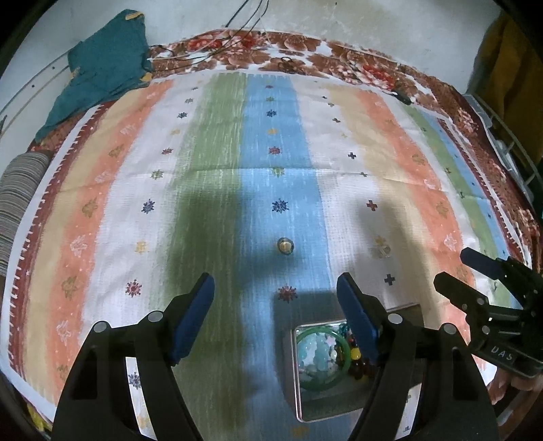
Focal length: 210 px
closest to cam between the surface at x=224, y=377 and the surface at x=430, y=183? The surface at x=224, y=377
closest to cam between the surface at x=362, y=59 and the surface at x=383, y=299? The surface at x=383, y=299
closest to cam between the surface at x=232, y=175 and the surface at x=329, y=95? The surface at x=232, y=175
Let me know whether the surface at x=302, y=214 is farther from the camera than 18 centimetres. Answer yes or no. Yes
Let me check the distance from the surface at x=430, y=183 to the surface at x=329, y=95. Roughly is fine. Write numbers in words. Thirty-four centimetres
